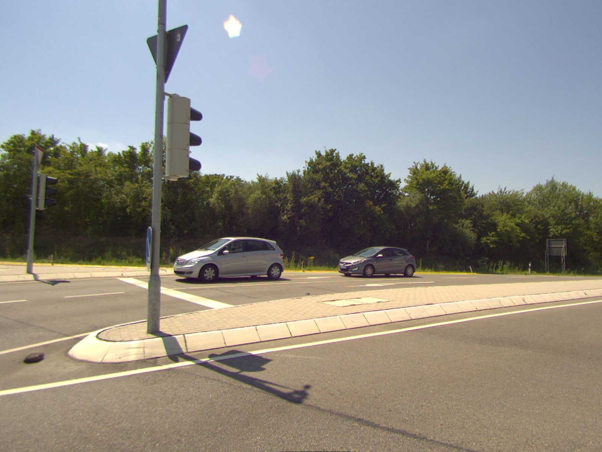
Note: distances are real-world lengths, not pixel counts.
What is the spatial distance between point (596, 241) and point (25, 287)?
6755 cm

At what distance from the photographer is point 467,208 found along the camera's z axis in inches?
1652

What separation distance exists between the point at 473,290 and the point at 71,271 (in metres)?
13.1

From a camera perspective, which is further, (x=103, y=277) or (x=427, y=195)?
(x=427, y=195)

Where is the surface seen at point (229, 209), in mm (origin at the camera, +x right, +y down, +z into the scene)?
(-6414, -1391, 33801)

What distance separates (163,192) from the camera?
30.7m

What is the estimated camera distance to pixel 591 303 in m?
8.84

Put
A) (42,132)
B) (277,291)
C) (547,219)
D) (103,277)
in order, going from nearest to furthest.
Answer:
(277,291)
(103,277)
(42,132)
(547,219)

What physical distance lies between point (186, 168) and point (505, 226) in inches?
1646

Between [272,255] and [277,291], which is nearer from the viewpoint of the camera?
[277,291]

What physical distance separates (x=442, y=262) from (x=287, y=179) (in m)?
17.3

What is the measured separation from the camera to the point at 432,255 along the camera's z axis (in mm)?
38382

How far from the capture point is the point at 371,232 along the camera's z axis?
122 ft

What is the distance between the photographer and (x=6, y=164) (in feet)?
98.2

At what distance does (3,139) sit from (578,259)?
68.0 m

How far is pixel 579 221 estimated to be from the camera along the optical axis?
48191 mm

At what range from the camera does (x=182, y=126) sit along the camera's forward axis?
5.40m

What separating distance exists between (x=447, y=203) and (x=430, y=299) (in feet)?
105

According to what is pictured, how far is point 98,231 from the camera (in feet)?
103

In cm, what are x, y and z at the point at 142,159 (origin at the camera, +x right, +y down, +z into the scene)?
(-1358, -549, 3270)

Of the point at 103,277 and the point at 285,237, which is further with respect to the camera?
the point at 285,237

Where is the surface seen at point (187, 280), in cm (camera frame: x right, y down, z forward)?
(-382, 178, 1273)

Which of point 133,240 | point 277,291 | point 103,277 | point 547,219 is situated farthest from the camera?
point 547,219
